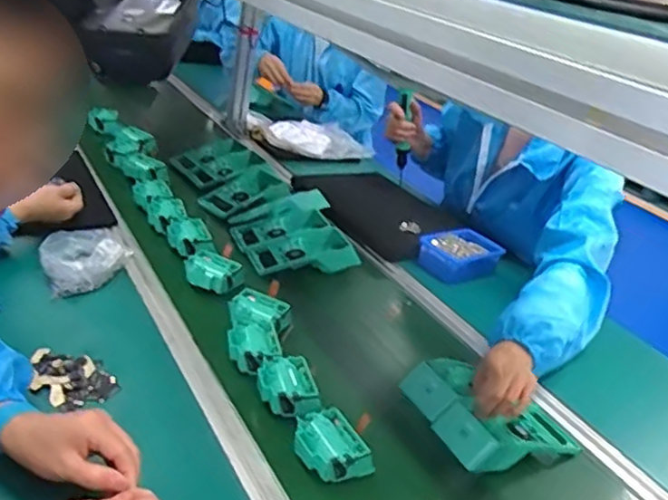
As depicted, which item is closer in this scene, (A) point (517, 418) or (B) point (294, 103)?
(A) point (517, 418)

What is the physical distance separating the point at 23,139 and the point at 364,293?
728 mm

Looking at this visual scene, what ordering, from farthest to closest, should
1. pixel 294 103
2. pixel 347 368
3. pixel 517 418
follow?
1. pixel 294 103
2. pixel 347 368
3. pixel 517 418

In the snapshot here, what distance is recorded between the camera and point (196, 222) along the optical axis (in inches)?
41.93

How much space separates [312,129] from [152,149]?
0.40 meters

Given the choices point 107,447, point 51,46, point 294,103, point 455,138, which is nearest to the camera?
point 51,46

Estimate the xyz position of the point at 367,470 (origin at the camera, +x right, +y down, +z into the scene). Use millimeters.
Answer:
(37, 243, 692)

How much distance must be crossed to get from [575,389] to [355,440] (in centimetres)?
73.8

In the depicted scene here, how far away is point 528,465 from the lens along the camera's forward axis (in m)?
0.78

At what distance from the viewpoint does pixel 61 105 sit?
1.323 ft

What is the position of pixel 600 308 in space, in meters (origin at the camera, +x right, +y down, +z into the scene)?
(0.387, 0.087, 0.956)

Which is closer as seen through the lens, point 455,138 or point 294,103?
point 455,138

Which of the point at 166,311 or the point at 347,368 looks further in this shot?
the point at 347,368

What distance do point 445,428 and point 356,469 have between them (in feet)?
0.42

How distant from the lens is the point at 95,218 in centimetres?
107.3

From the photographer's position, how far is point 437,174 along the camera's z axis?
1.38 m

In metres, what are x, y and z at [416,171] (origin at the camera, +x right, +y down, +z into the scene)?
(0.170, -0.162, 1.365)

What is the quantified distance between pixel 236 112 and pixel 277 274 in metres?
0.69

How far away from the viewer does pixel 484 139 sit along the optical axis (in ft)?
4.06

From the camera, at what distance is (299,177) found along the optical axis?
1.37 metres

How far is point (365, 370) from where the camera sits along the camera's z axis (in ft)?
3.53

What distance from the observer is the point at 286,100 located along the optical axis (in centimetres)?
187.7

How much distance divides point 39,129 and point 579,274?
77.0 centimetres
